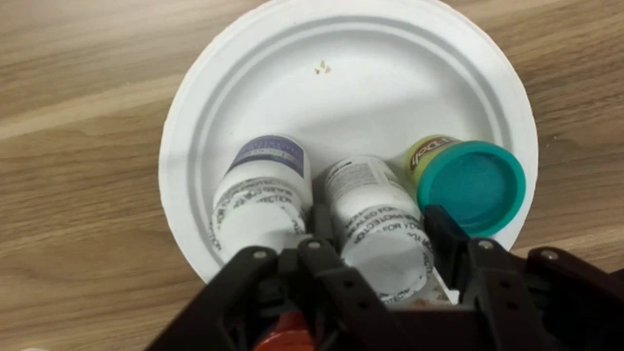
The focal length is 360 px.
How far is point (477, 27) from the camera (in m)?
0.18
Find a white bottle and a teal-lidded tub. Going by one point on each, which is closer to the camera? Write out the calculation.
White bottle: at (382, 243), depth ≈ 14.2 cm
Teal-lidded tub: at (470, 187), depth ≈ 17.8 cm
Comparison: 14.2 < 17.8
Answer: white bottle
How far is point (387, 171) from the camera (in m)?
0.19
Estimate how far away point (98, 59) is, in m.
0.20
